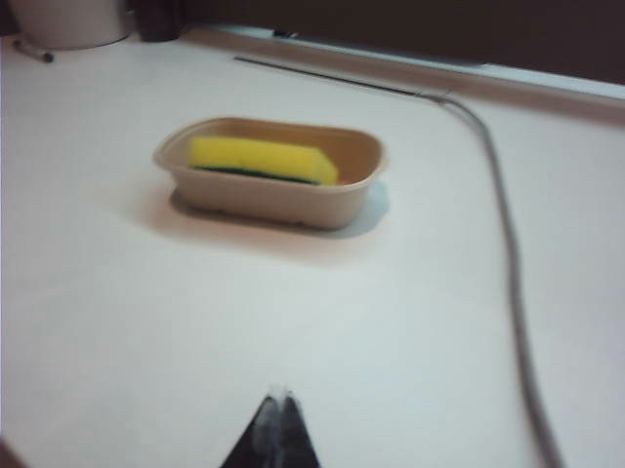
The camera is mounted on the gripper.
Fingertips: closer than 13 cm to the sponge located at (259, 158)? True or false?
false

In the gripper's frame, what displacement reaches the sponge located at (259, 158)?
4.2 cm to the left, 4.8 cm down and 25.9 cm forward

